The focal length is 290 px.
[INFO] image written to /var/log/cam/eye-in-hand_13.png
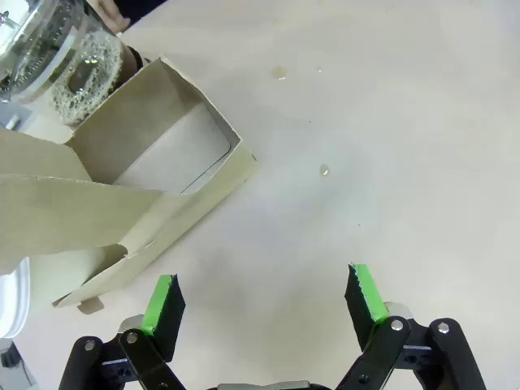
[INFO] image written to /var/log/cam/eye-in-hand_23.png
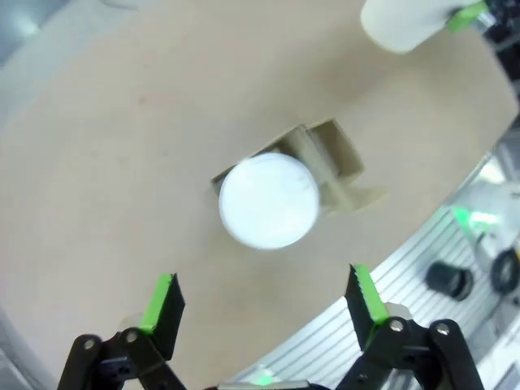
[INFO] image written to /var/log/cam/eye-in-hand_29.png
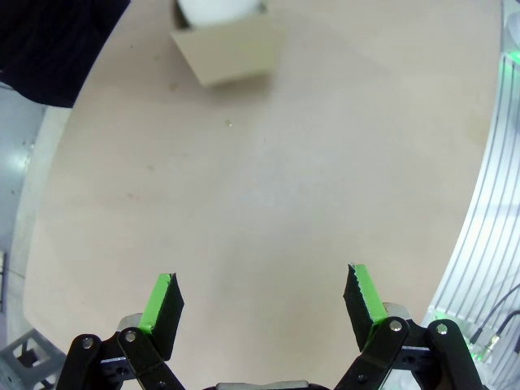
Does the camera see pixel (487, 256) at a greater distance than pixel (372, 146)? yes
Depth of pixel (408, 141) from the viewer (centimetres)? 34.8 cm
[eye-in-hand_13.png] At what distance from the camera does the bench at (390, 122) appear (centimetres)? 23.4 cm
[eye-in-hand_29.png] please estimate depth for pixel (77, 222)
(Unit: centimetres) 38.8 cm
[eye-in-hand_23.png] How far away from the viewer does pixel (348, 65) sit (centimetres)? 45.9 cm
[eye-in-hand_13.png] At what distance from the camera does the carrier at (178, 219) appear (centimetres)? 21.3 cm
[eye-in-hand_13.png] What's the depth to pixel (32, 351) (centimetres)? 26.8 cm
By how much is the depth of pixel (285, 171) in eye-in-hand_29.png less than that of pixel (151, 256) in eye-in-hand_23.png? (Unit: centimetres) 6.0 cm
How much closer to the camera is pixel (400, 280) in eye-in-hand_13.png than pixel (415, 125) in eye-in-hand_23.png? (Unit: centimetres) 25.3 cm
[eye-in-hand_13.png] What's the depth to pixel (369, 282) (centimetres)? 12.3 cm
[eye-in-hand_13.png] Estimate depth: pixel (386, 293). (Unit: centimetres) 22.4 cm
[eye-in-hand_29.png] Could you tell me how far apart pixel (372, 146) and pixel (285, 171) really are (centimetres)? 11.6 cm
